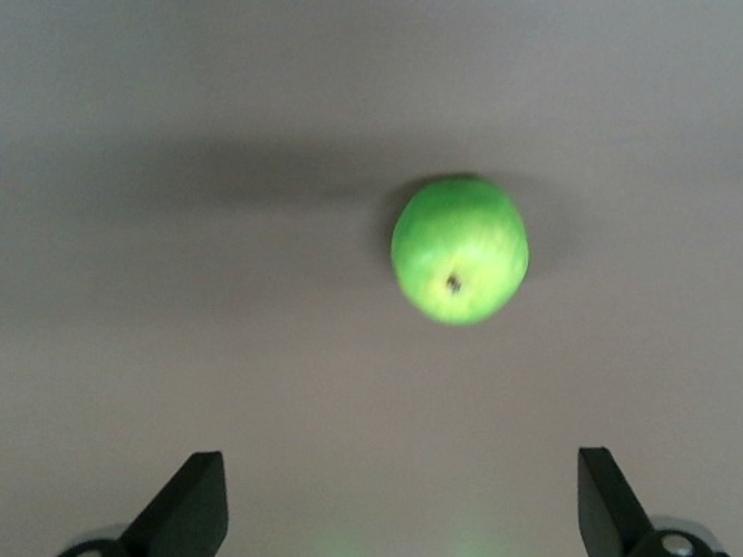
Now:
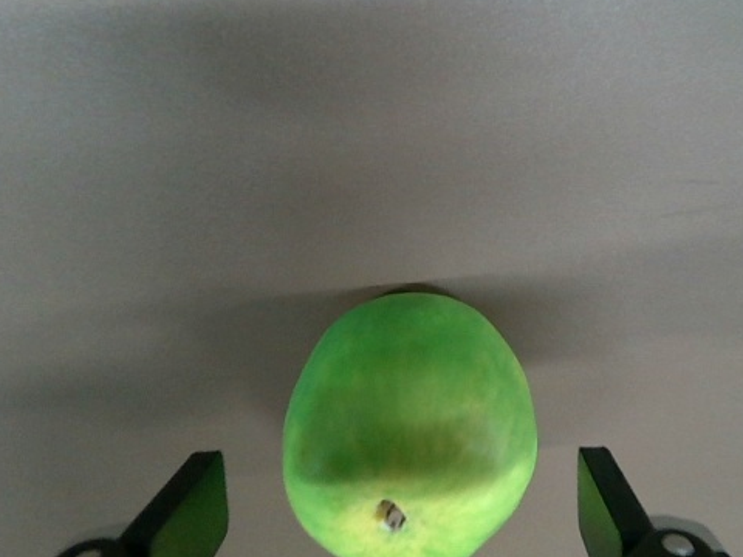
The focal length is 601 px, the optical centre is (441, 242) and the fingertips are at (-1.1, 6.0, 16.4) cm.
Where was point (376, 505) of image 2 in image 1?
[447, 277]
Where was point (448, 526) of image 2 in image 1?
[482, 291]
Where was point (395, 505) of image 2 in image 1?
[456, 278]
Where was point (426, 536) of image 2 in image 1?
[470, 296]
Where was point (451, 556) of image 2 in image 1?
[483, 309]
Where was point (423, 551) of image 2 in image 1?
[468, 305]
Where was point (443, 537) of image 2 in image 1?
[479, 297]
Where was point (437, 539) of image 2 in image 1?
[476, 298]
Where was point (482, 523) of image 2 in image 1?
[500, 290]
